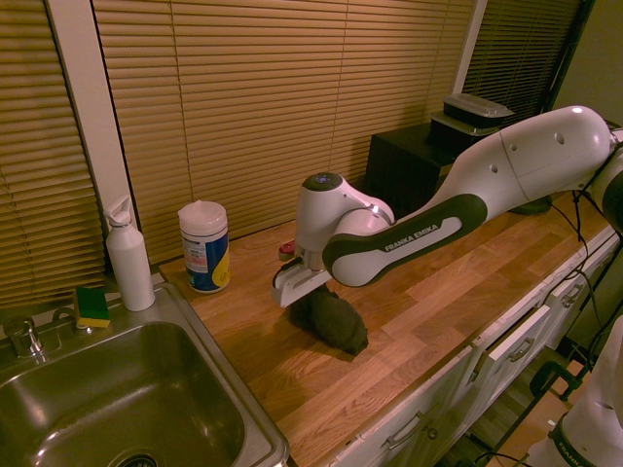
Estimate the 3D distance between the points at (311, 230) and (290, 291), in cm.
13.9
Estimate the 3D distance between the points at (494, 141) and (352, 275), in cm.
27.8
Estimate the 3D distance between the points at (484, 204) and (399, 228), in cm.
11.7
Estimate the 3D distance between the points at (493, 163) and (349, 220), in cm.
23.1
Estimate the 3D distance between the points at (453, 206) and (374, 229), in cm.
13.9
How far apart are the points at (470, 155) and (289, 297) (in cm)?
41.5
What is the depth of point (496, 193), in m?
0.53
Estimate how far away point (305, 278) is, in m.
0.77
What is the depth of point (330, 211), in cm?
66.6
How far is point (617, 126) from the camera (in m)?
0.54
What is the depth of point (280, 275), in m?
0.73
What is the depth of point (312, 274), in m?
0.78
